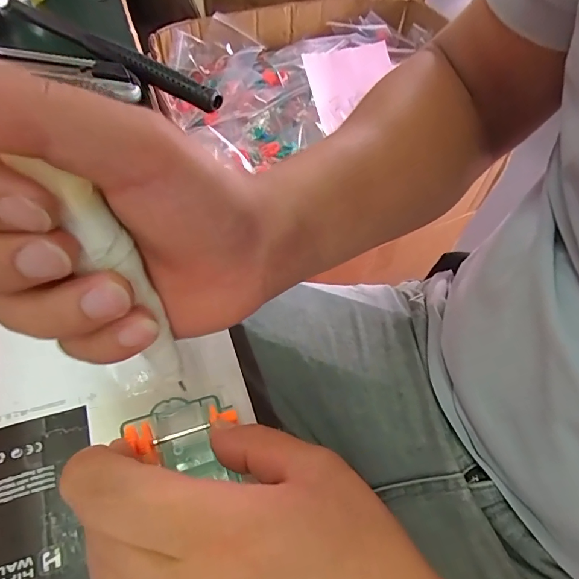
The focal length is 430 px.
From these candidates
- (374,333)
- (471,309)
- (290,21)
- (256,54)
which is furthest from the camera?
(290,21)

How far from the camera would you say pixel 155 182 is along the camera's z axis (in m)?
0.142

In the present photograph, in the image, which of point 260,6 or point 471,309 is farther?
point 260,6

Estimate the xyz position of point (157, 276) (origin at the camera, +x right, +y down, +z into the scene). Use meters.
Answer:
(-0.054, -0.005, 0.178)

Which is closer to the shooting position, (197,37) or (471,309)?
(471,309)

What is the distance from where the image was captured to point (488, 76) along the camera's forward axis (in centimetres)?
28.0

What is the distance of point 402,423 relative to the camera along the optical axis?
341mm

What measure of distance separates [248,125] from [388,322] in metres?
0.479

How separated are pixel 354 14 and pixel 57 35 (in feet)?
2.253

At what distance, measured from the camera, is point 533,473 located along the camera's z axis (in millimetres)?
237

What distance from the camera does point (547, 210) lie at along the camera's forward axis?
0.257 m

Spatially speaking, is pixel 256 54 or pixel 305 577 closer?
pixel 305 577

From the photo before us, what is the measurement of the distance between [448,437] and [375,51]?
653 millimetres

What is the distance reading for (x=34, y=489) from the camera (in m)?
0.209

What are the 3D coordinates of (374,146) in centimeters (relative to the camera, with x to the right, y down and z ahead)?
(5.0, -8.2, 25.3)

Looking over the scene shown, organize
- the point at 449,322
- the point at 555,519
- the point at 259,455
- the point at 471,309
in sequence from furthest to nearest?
the point at 449,322, the point at 471,309, the point at 555,519, the point at 259,455

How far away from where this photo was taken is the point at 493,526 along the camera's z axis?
277 millimetres

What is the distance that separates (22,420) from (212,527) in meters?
0.150

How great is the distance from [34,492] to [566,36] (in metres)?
0.344

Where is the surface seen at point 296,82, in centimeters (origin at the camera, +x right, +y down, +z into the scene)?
(1.4, -35.4, 76.3)

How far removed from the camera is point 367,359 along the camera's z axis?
369 mm

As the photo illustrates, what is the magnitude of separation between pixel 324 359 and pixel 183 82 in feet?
0.845

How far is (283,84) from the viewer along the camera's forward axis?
0.771 m
